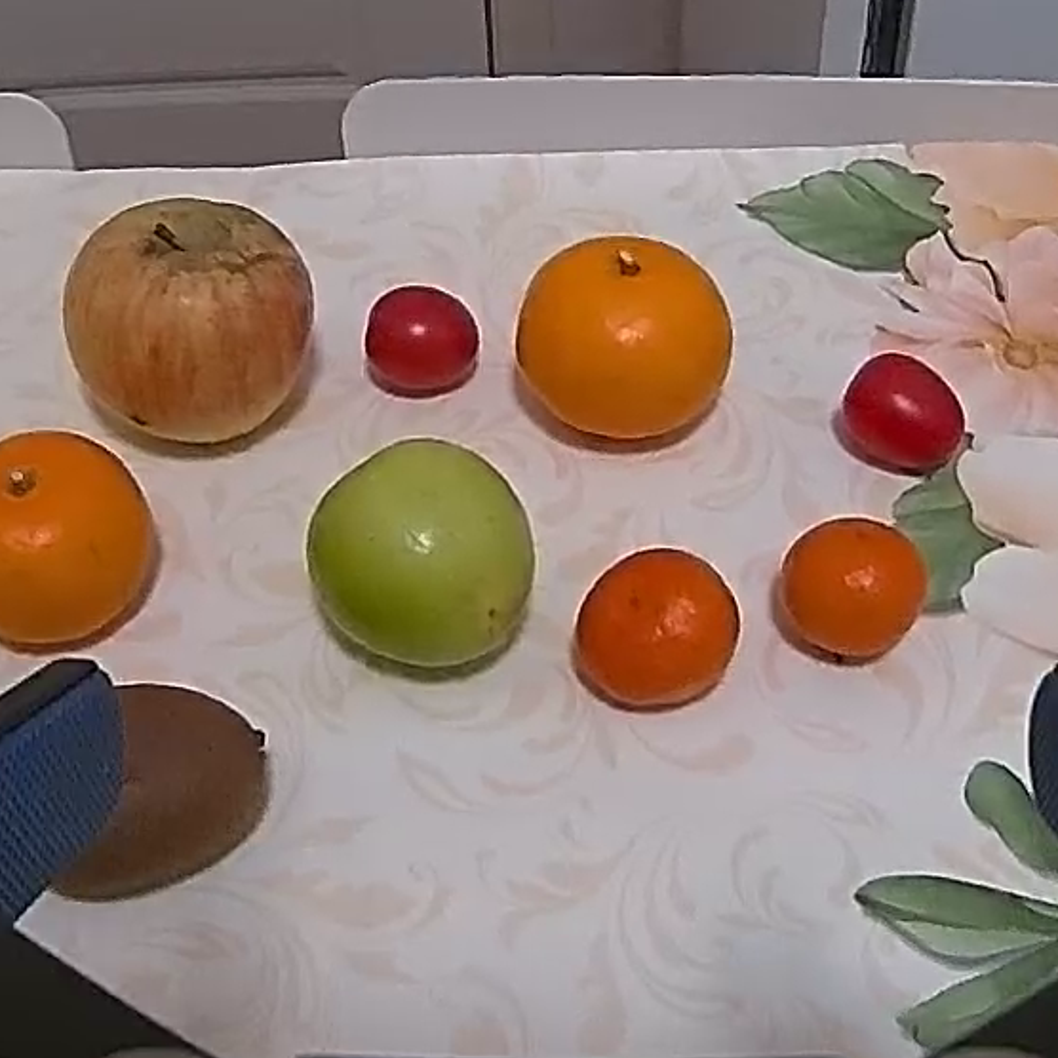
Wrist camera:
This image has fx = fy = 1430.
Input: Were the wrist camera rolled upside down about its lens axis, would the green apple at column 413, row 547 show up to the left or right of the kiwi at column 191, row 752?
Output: left
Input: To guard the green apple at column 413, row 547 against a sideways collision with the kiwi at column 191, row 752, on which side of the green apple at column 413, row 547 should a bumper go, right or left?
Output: left
